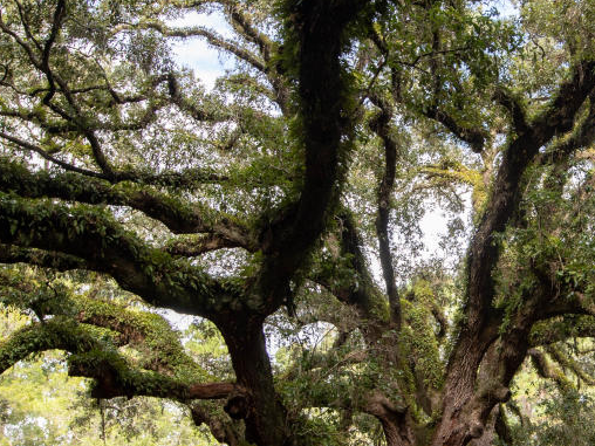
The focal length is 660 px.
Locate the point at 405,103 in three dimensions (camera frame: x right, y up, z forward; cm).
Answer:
(138, 150, 820)

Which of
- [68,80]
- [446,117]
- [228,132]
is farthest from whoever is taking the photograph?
[228,132]

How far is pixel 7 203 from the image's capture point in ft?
19.8

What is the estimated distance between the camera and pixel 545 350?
476 inches

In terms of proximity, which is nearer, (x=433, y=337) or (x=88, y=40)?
(x=88, y=40)

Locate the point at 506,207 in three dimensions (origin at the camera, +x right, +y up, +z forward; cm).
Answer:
(282, 20, 854)

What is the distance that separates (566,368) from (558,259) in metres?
6.17

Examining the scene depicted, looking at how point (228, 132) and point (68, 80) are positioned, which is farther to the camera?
point (228, 132)

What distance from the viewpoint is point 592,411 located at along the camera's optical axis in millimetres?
9712

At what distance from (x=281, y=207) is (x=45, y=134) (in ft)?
19.0

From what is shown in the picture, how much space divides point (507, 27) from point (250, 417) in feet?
17.5

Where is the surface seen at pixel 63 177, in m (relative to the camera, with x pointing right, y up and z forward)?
(-2.37, 0.49, 7.97)

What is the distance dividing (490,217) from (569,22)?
2.81 metres

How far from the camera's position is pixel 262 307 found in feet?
23.4

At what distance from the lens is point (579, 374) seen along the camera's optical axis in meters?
11.8

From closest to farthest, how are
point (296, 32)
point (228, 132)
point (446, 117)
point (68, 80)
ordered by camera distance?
point (296, 32) < point (446, 117) < point (68, 80) < point (228, 132)

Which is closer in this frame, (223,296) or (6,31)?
(223,296)

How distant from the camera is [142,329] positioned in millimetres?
10514

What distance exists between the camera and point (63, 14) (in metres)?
9.04

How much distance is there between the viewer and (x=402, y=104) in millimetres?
8496

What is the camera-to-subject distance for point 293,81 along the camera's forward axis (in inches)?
224

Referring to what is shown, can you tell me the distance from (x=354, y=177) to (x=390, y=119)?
2458mm

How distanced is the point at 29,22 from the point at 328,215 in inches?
208
